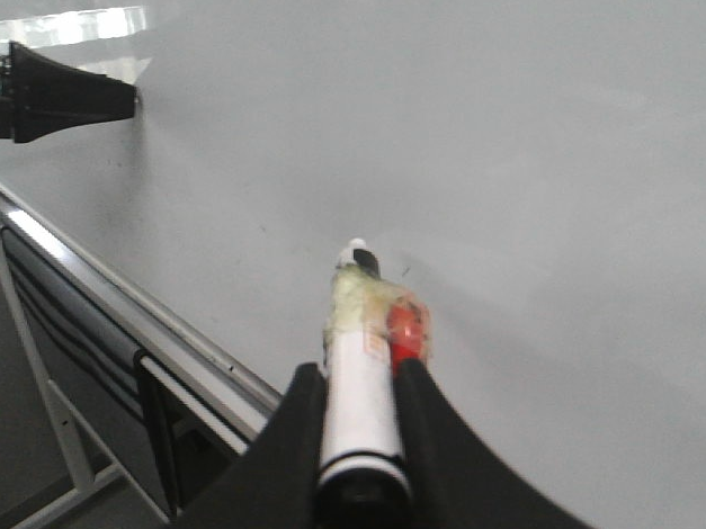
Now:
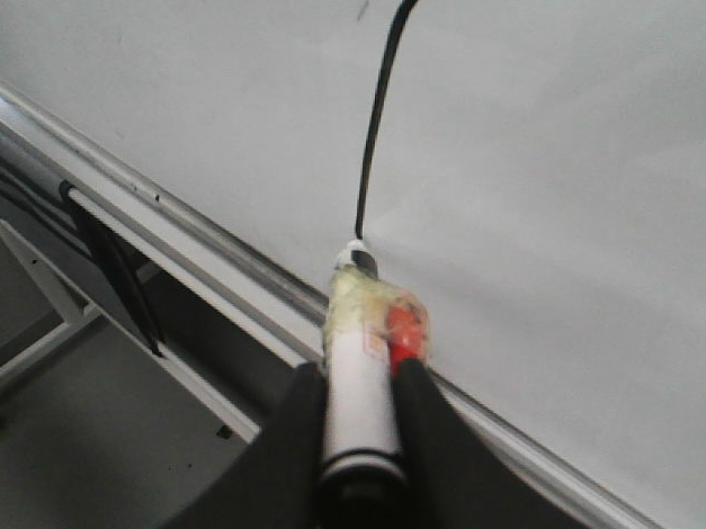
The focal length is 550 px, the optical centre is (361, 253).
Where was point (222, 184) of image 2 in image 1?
[291, 361]
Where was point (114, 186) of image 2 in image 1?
[190, 357]
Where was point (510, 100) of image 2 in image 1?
[489, 326]
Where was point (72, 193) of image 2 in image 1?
[144, 360]
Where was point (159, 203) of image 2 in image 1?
[232, 373]
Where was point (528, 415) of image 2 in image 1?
out of view
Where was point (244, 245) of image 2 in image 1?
hidden
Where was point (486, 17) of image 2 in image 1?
[475, 284]
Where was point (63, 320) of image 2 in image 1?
[74, 486]
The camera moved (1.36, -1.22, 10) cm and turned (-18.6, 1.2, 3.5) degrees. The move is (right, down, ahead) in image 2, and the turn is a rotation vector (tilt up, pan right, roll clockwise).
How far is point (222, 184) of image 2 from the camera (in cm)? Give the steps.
Same point in image 1: (291, 361)
Lens distortion: small
Without the rotation = (291, 361) rotated by (18.6, -1.2, -3.5) degrees = (281, 185)
Shift in x = 281 − 222 = 59 px
Pixels from centre = 281 − 361 = -80 px
Depth = (focal length × move right − pixels from centre × move ahead) ÷ shift = (550 × 1.36 − (-80) × 10) ÷ 59 = (748 − (-800)) ÷ 59 = 1548 ÷ 59 = 26.2 cm
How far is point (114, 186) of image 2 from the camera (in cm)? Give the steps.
Same point in image 1: (190, 357)
Lens distortion: small
Without the rotation = (190, 357) rotated by (18.6, -1.2, -3.5) degrees = (180, 188)
Shift in x = 180 − 114 = 66 px
Pixels from centre = 180 − 361 = -181 px
Depth = (focal length × move right − pixels from centre × move ahead) ÷ shift = (550 × 1.36 − (-181) × 10) ÷ 66 = (748 − (-1810)) ÷ 66 = 2558 ÷ 66 = 38.8 cm
